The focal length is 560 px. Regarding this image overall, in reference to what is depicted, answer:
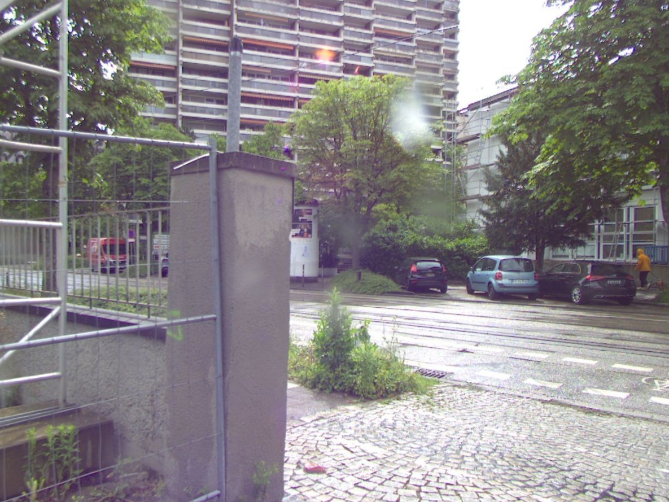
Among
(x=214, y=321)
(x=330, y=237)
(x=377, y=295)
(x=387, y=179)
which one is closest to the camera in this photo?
(x=214, y=321)

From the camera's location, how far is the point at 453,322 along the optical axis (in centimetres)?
1321

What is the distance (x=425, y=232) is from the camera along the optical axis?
3324 centimetres

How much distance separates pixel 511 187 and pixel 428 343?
1850 centimetres

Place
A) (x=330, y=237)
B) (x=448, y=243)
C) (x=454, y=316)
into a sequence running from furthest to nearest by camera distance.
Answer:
1. (x=330, y=237)
2. (x=448, y=243)
3. (x=454, y=316)

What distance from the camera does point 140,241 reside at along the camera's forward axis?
3.81m

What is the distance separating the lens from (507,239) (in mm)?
27186

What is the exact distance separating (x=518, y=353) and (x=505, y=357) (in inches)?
17.1

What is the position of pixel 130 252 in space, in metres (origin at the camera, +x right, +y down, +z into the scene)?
(-1.50, 0.01, 3.98)

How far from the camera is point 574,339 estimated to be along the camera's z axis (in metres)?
10.7

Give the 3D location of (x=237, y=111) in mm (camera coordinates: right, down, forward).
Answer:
(-579, -801, 3301)

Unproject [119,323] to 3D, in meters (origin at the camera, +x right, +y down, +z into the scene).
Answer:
(-1.49, 0.49, 3.73)

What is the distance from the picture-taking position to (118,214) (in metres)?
4.09

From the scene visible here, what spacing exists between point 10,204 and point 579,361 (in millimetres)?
8753

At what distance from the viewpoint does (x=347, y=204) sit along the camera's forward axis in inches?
1104

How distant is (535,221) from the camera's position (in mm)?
27018

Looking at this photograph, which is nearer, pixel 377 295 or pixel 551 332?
pixel 551 332

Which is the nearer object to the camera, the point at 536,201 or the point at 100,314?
the point at 100,314

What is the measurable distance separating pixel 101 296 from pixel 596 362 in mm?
7584

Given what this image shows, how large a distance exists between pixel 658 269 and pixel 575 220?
6.68m

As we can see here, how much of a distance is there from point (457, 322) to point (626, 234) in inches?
937

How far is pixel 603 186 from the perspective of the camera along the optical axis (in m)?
24.1

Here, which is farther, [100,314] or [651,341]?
[651,341]
